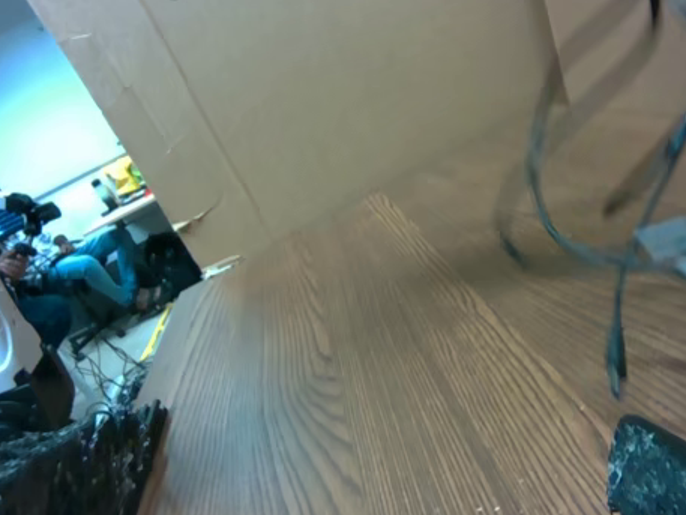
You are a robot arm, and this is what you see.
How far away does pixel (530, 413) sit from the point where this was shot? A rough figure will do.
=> 33 centimeters
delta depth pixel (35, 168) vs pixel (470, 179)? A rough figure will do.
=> 298 centimeters
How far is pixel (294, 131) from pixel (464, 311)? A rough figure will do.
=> 55 centimeters
